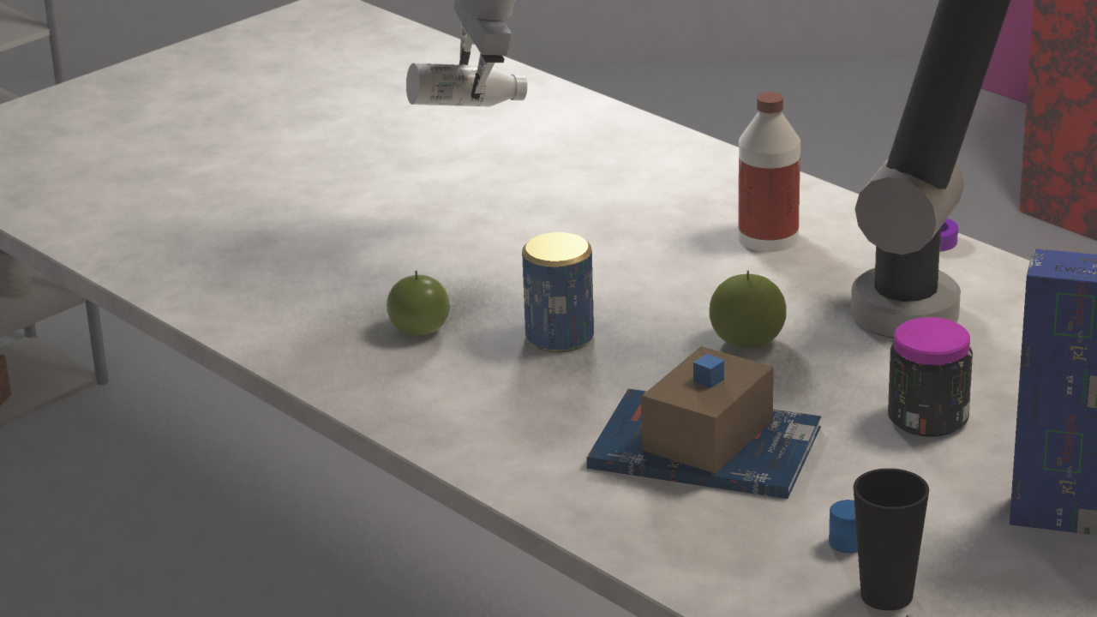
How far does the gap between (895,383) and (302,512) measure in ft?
4.924

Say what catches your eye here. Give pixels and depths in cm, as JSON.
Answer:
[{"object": "cube", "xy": [709, 370], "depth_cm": 241.4}, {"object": "cylinder", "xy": [842, 526], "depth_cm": 228.6}]

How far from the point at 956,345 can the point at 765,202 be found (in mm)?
432

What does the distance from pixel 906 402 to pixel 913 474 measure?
0.873 ft

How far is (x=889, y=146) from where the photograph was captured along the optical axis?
15.907ft

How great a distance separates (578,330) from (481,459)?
0.778ft

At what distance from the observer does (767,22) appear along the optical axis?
520.3cm

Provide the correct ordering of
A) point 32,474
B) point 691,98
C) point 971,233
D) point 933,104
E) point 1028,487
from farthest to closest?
point 691,98 > point 971,233 > point 32,474 > point 933,104 > point 1028,487

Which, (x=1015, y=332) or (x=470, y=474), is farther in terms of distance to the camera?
(x=1015, y=332)

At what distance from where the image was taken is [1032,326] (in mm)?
2227

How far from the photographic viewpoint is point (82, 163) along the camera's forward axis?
10.200 feet

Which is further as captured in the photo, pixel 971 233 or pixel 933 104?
pixel 971 233

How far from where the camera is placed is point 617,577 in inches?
89.64

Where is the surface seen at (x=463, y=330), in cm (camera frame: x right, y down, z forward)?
(-9.3, 2.4, 269.8)

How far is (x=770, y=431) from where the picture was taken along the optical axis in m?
2.469

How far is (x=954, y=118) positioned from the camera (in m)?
2.537

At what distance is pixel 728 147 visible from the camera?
3.090m

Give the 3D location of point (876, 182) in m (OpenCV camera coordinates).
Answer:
(0.341, -0.131, 2.584)
